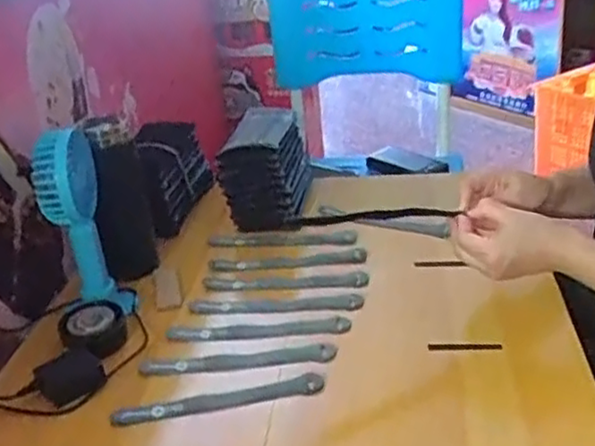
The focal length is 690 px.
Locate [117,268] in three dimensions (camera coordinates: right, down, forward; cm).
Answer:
(-21.6, 5.4, 83.9)

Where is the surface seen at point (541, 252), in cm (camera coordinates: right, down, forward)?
(23.6, 2.8, 66.2)

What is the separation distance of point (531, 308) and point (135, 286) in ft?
1.54

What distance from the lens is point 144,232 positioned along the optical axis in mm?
860

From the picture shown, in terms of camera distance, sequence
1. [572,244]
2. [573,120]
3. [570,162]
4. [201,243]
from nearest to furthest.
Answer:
[572,244] < [201,243] < [573,120] < [570,162]

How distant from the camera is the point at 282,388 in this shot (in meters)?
0.67

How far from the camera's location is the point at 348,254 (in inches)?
34.90

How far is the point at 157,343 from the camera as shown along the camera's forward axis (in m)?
0.75

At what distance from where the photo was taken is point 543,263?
0.67m

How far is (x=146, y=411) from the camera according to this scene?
2.163 feet

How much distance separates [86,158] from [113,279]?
14.5cm

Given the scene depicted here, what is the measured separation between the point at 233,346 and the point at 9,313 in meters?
0.26

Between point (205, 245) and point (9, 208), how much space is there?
0.803 feet

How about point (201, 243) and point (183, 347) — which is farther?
point (201, 243)

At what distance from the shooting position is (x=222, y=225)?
934 mm

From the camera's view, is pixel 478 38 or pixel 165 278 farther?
pixel 478 38

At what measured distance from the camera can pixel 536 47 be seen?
263.1 centimetres

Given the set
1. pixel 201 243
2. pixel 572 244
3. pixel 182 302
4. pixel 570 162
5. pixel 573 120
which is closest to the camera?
pixel 572 244

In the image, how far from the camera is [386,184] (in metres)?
1.01

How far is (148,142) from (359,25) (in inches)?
20.04

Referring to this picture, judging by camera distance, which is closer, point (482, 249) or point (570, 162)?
point (482, 249)

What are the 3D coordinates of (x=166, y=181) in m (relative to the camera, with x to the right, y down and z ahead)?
(-0.187, -0.060, 0.993)

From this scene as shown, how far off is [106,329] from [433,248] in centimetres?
40.9
